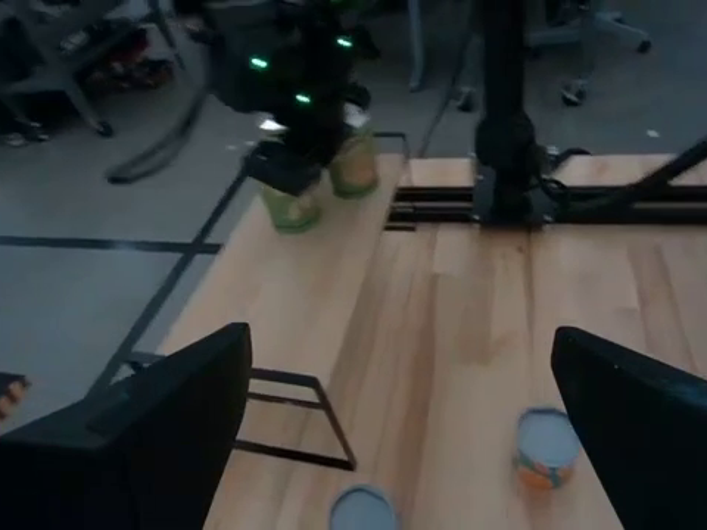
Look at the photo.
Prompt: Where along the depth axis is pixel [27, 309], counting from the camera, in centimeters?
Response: 225.3 centimeters

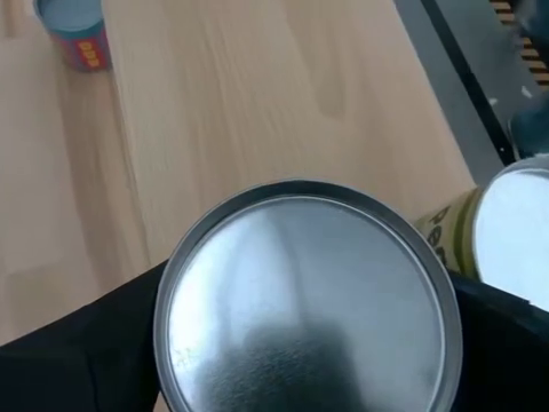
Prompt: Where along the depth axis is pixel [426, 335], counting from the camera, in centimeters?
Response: 8.5 centimeters

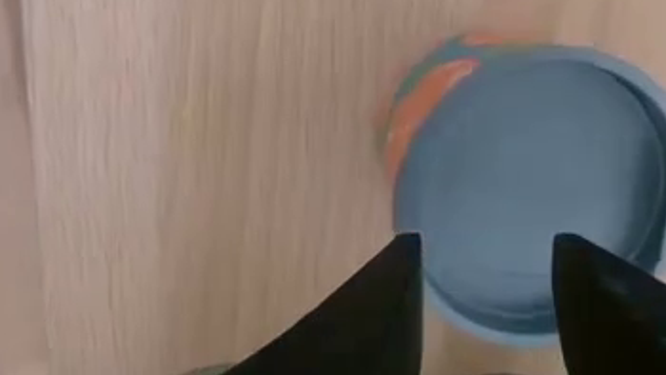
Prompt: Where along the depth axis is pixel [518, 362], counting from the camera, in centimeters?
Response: 20.1 centimeters

